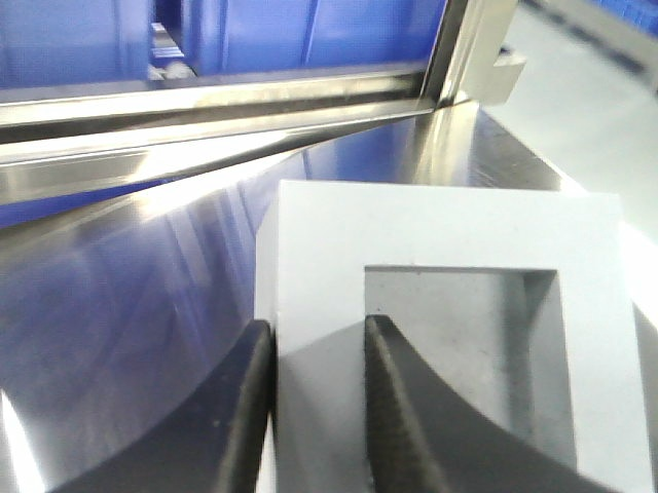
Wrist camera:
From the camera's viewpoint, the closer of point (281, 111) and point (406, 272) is point (406, 272).
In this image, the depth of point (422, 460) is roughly 6.9cm.
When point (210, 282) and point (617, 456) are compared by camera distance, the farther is point (210, 282).
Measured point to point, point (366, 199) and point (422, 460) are 6.5cm apart.
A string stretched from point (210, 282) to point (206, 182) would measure 11.8cm.
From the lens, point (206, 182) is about 48.1cm away.
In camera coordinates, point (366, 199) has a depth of 12.2cm.
